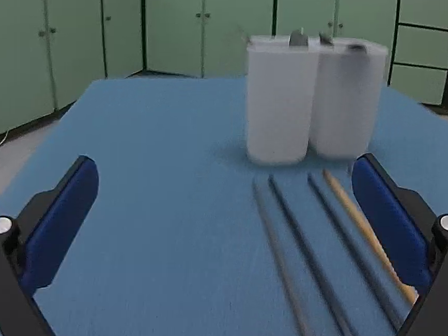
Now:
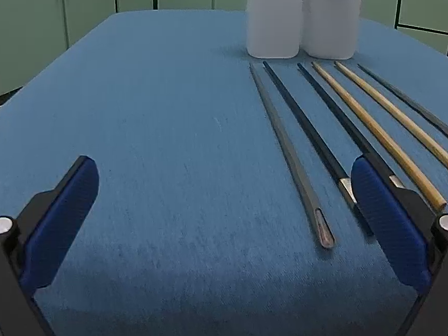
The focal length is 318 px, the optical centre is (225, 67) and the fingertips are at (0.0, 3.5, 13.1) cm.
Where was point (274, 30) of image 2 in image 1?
[280, 133]
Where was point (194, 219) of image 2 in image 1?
out of view
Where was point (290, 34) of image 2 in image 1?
[297, 137]
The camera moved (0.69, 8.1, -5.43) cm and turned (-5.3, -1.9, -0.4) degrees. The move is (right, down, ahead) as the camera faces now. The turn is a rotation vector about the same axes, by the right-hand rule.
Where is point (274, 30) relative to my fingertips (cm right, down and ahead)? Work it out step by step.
Same point in image 1: (280, 133)
Lens distortion: small
Corrected for the turn = (280, 133) rotated by (5.3, 1.9, 0.4) degrees = (290, 104)
Disparity in y = 104 − 30 = 74 px
Pixels from centre = 104 − 67 = 37 px
Depth = (focal length × move down − pixels from centre × move ahead) ÷ disparity = (318 × 8.1 − 37 × (-5.43)) ÷ 74 = (2575.8 − (-200.91)) ÷ 74 = 2776.71 ÷ 74 = 37.5 cm
Right of the camera = (x − centre x) × depth ÷ focal length = (274 − 225) × 37.5 ÷ 318 = 5.8 cm
Down from the camera = (y − centre y) × depth ÷ focal length = (30 − 67) × 37.5 ÷ 318 = -4.4 cm
From the fingertips = (right, down, depth) − fingertips = (5.8, -4.4, 37.5) − (0.0, 3.5, 13.1) = (5.8, -7.9, 24.4) cm
Between the fingers? no
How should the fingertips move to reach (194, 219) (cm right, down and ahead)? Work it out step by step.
Same point in image 1: out of view, so can't triangulate
Depth by eye ≈ 14.6 cm
Right of the camera ≈ -1.5 cm
Down from the camera ≈ 7.6 cm
From the fingertips = (right, down, depth) − fingertips = (-1.5, 7.6, 14.6) − (0.0, 3.5, 13.1) = (-1.5, 4.1, 1.5) cm
Between the fingers? no
